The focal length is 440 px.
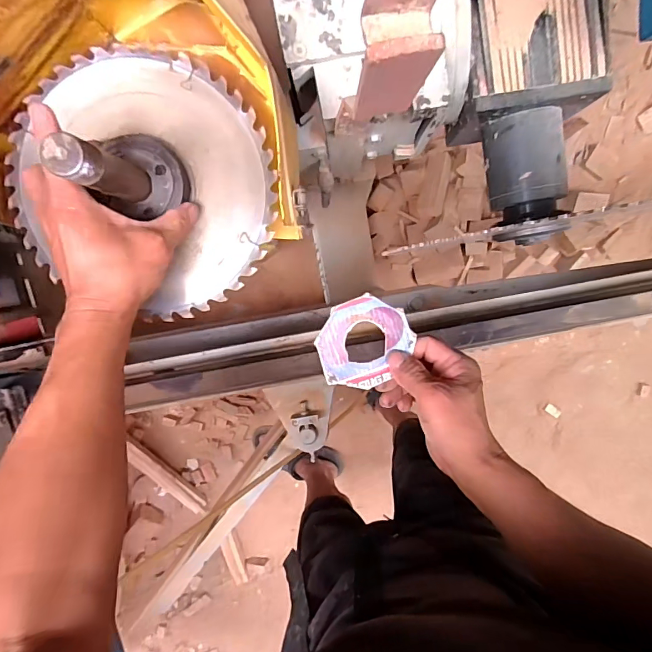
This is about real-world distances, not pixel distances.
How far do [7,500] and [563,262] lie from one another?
1.226 metres

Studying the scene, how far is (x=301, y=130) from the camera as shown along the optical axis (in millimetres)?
493

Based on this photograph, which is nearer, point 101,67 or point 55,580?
point 55,580

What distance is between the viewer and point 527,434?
1.277 metres

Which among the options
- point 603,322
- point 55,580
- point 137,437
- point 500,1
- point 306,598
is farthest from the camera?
point 137,437

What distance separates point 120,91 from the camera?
16.83 inches

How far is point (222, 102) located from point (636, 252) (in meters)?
1.218

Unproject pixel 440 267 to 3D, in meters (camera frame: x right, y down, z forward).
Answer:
(0.295, -0.147, 1.109)

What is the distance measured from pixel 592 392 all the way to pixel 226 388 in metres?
1.136

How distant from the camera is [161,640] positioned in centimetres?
141.9

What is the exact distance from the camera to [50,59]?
16.97 inches

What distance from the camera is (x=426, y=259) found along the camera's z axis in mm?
1115

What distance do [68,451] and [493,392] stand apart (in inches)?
46.73

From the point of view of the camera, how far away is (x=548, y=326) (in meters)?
0.525

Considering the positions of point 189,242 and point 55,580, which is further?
point 189,242

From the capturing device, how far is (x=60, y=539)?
0.928 ft

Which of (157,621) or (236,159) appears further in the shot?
(157,621)

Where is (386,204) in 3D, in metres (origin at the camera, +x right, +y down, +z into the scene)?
(0.155, -0.299, 1.096)

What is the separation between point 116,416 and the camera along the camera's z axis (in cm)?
35.0

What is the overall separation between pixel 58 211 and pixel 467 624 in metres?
0.425

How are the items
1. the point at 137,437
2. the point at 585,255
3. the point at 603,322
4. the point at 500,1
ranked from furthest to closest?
the point at 137,437 → the point at 585,255 → the point at 603,322 → the point at 500,1

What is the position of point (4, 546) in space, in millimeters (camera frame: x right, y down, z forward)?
(-183, 127, 267)

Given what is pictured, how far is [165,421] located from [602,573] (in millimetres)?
1237
